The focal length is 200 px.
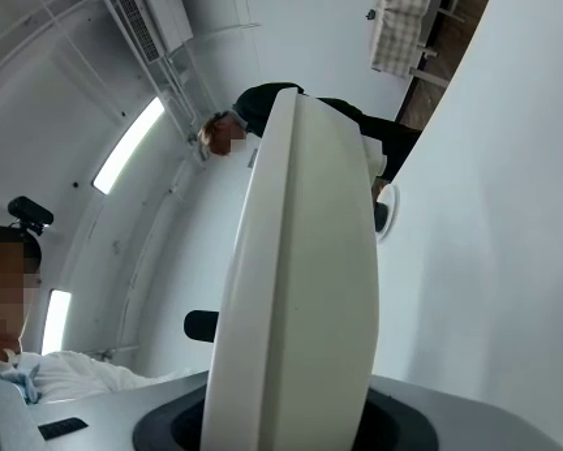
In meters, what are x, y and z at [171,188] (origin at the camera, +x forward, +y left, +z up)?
(2.781, 1.626, 0.605)

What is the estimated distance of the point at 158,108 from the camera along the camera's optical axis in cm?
209.2

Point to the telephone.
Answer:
(202, 326)

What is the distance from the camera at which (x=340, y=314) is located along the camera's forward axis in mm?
57

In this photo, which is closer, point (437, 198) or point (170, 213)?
point (437, 198)

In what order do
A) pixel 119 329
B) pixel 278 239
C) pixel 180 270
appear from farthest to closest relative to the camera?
pixel 180 270 → pixel 119 329 → pixel 278 239

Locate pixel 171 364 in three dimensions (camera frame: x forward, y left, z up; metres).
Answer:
(2.042, 1.548, -1.818)

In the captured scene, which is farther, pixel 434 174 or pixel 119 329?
pixel 119 329

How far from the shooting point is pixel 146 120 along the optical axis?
1.966 meters

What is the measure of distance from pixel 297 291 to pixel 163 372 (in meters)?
3.201

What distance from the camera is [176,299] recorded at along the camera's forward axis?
2438mm

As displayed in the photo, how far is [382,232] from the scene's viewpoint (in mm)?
479

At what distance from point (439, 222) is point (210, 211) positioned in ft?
10.263

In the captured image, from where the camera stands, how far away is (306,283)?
0.060m

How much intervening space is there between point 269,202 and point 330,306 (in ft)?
0.134

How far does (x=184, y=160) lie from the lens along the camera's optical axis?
10.209 ft

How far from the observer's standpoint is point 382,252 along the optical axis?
0.467 meters

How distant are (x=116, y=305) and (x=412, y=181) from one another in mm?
3307
